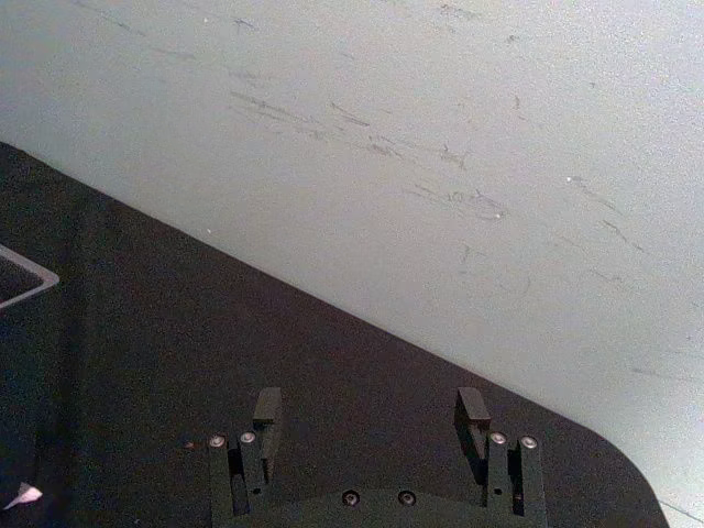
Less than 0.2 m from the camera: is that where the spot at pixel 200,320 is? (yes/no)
no
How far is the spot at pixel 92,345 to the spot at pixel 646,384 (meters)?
Around 0.468 m.
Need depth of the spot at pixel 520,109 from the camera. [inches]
Close to 13.6 in.
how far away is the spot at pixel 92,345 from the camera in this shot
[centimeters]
Looks like 29.9 cm.
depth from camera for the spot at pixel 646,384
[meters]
It's about 0.399 m away.
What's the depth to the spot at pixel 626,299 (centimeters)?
Roughly 37.7 cm.
